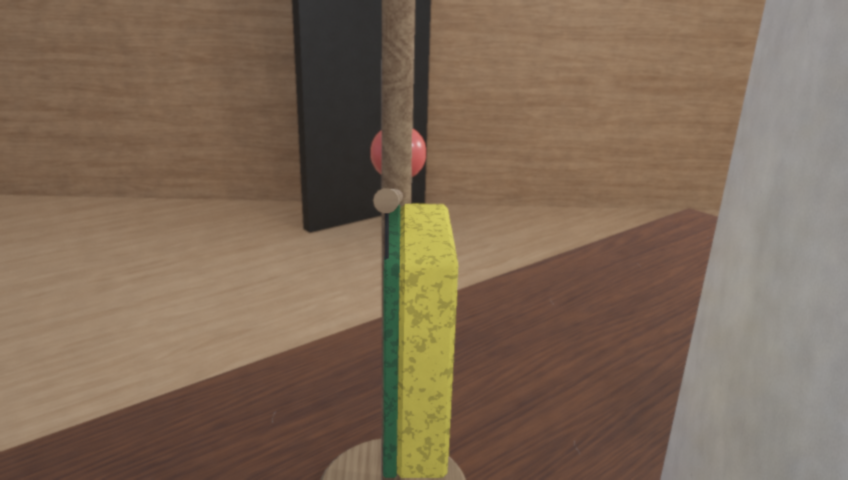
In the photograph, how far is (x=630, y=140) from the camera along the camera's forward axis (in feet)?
9.851

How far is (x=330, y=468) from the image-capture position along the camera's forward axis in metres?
0.502

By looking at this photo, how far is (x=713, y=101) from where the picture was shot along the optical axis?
9.635 ft

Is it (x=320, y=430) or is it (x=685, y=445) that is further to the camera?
(x=320, y=430)

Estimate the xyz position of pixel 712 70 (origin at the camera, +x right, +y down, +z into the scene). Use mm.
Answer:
(1334, -784, 2882)

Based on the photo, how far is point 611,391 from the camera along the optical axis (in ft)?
2.074

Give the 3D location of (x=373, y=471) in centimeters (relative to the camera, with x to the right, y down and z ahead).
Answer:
(-4.1, 18.6, 50.0)

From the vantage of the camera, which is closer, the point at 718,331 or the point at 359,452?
the point at 718,331

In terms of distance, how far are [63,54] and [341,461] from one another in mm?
2965

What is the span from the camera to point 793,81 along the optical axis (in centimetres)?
24.3

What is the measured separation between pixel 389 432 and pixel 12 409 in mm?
1691

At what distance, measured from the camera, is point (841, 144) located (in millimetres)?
187

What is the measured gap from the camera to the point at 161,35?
9.155ft

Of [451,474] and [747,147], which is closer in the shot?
[747,147]

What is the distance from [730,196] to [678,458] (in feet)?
0.518

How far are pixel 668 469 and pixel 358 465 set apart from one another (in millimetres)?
239

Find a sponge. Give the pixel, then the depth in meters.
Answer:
[418, 341], 0.244 meters

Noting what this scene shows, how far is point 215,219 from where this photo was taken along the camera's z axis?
111.51 inches
